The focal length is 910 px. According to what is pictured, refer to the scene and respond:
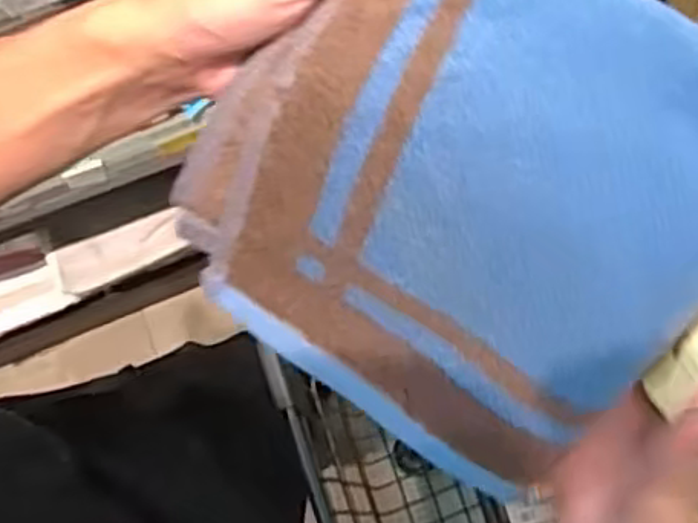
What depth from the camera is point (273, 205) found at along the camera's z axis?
1.107ft

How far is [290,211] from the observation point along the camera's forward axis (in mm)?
336

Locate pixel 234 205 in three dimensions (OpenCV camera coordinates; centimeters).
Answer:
(-4.0, -2.1, 35.0)

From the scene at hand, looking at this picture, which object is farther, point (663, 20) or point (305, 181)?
point (305, 181)

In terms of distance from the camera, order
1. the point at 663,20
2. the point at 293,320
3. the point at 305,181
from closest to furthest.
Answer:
the point at 663,20
the point at 305,181
the point at 293,320

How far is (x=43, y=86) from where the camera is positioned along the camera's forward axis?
1.178ft

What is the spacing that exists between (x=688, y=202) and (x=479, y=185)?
6.8 cm

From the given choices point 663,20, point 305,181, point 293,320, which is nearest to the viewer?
point 663,20

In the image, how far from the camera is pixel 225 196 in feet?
1.151

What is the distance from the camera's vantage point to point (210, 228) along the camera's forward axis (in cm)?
36.1

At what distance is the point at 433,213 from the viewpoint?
1.004 ft

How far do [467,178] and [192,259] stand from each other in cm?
106.5

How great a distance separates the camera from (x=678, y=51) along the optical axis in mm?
278

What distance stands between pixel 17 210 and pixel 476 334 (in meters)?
0.843

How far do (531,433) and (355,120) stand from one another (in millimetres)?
133

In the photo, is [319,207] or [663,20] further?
[319,207]

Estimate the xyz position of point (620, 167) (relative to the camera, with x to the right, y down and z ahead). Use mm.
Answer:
(88, -31, 284)

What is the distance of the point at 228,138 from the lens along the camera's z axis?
33.5cm

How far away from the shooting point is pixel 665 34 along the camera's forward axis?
11.01 inches

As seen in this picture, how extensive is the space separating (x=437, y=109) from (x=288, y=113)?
53mm

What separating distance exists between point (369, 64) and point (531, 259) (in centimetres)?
8.4

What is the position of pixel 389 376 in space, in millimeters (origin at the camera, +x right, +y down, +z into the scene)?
(17, 44, 352)

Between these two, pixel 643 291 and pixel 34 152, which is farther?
pixel 34 152
